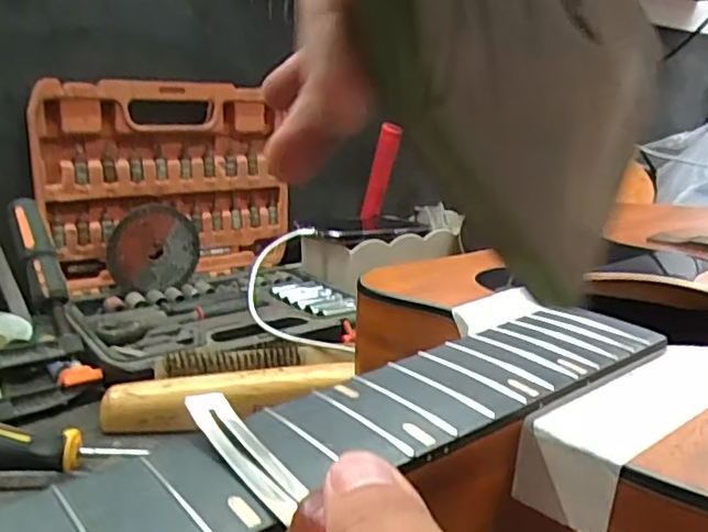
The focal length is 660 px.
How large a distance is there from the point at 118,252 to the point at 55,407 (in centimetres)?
19.3

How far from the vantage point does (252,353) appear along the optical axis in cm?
48.6

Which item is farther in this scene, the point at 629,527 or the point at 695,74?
the point at 695,74

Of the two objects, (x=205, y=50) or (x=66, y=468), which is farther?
(x=205, y=50)

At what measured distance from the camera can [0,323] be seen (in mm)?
558

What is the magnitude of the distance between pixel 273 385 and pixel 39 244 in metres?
0.215

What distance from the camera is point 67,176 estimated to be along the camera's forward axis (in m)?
0.586

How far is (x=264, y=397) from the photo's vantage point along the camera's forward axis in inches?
17.02

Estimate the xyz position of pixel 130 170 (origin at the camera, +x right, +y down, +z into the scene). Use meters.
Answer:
(-0.210, -0.089, 0.617)

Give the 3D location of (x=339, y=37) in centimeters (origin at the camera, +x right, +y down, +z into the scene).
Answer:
(-0.3, -4.5, 13.0)

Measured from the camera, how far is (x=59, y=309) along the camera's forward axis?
0.485 m

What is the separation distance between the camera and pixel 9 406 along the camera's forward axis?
1.410ft

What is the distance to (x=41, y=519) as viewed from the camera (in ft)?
0.550

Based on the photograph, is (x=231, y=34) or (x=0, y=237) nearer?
(x=0, y=237)

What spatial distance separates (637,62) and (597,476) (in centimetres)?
13.1

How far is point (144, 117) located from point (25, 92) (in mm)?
100

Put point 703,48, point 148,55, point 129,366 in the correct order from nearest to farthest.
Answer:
point 129,366, point 148,55, point 703,48

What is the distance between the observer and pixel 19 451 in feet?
1.205

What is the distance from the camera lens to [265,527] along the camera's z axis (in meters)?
0.170

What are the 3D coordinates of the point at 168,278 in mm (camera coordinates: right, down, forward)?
(-181, 12, 641)

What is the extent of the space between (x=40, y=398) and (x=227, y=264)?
0.903 ft

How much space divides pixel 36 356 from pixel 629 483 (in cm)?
39.4

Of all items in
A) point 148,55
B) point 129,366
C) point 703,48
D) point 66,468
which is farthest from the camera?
point 703,48
